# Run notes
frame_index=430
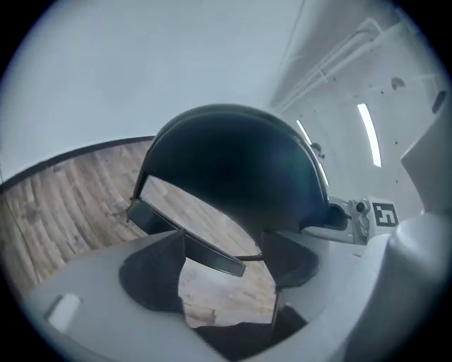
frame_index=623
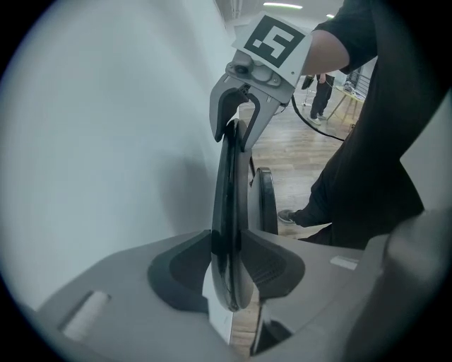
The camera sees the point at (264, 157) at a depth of 1309 mm.
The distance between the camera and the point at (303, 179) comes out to 1037 mm.
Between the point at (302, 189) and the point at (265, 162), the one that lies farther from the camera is the point at (265, 162).
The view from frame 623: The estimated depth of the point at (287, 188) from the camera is 1048 mm.
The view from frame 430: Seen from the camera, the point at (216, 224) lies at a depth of 1278 mm.
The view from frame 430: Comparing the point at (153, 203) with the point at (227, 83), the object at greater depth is the point at (227, 83).
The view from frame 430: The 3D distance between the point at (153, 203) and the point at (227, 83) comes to 1581 mm.
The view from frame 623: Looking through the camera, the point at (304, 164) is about 1119 mm away.
